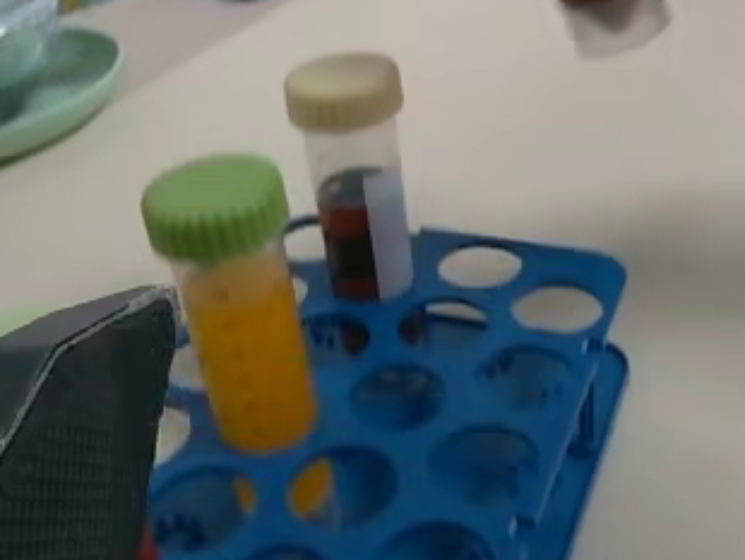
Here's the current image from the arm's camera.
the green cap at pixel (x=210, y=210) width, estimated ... 3.2 cm
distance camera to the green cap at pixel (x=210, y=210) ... 21.4 cm
